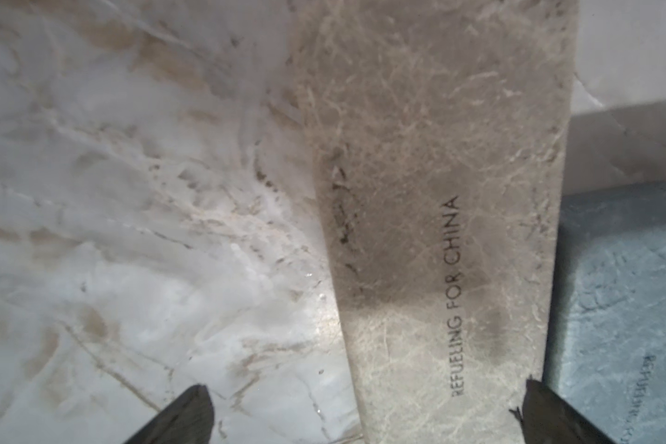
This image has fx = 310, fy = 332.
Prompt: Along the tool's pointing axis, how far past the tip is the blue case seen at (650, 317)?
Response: 1.2 centimeters

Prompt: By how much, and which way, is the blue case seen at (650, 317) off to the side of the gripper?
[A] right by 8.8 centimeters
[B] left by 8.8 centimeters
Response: A

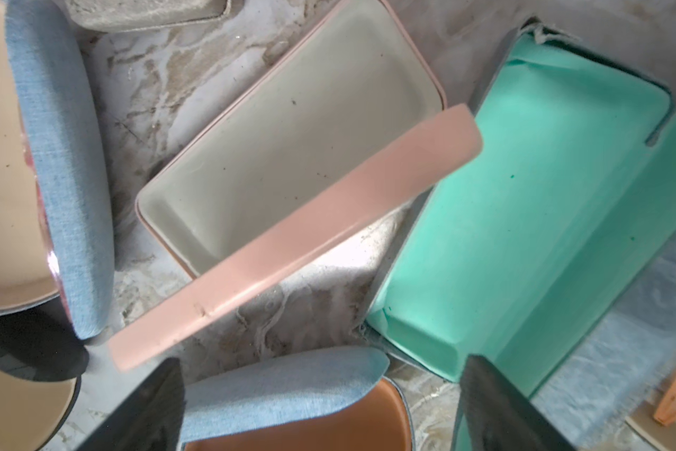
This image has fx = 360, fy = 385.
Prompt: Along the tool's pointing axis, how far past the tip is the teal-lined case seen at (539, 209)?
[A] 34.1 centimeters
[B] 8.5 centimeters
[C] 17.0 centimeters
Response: B

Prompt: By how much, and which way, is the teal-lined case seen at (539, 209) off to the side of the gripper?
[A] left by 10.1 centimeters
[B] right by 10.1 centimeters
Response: B

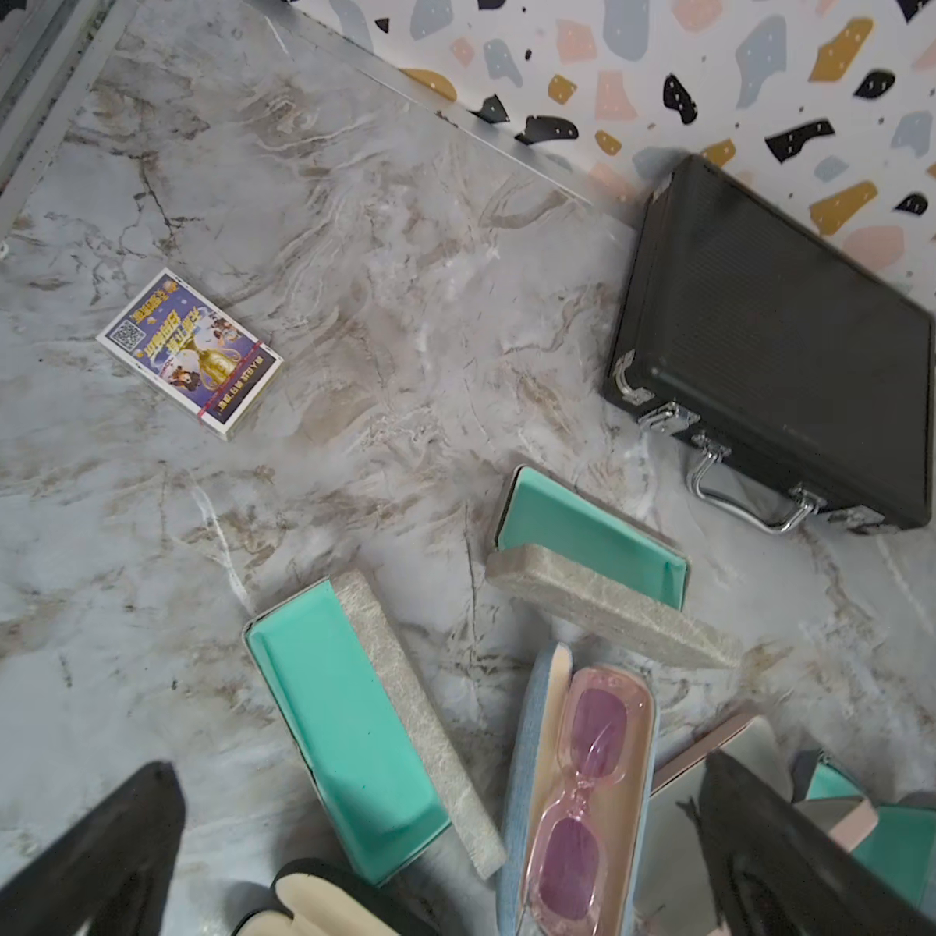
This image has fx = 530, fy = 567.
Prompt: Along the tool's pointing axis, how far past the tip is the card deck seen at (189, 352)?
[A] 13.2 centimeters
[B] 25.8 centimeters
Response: B

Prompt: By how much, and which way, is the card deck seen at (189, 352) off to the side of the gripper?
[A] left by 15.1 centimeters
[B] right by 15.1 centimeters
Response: A

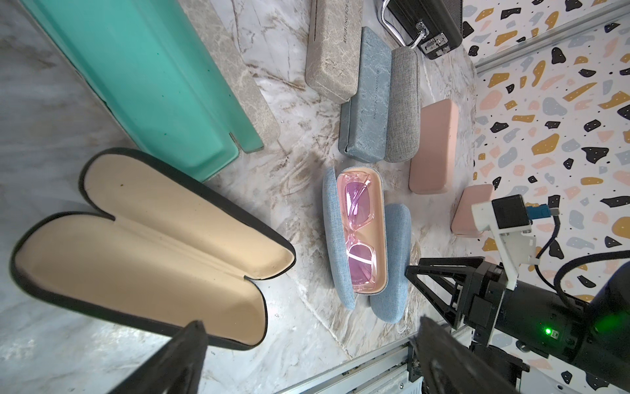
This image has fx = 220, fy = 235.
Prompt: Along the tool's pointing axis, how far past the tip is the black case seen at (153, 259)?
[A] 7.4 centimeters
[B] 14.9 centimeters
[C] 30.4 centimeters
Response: A

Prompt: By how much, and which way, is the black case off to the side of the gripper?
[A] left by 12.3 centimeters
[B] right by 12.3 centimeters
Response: A

